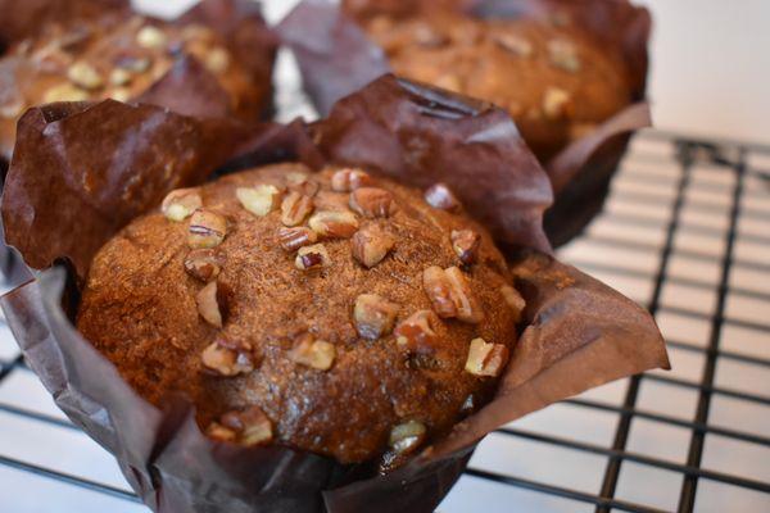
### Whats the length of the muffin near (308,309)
around 7.6 centimeters

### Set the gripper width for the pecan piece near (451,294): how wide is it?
around 0.8 centimeters

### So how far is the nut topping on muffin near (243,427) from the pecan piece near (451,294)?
around 4.5 centimeters

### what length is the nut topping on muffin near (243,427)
around 1.1 centimeters

